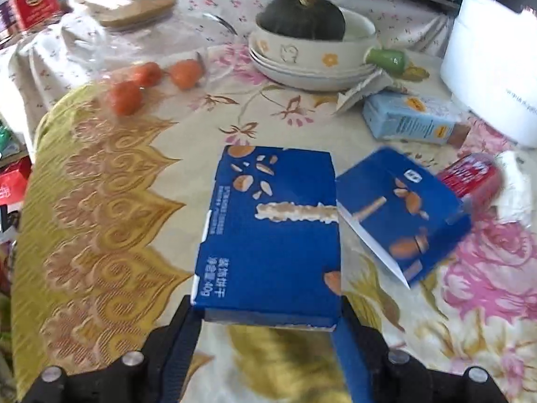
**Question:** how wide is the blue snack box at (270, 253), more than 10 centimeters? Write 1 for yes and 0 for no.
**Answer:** 0

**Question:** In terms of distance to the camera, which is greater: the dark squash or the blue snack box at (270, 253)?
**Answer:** The dark squash is further away.

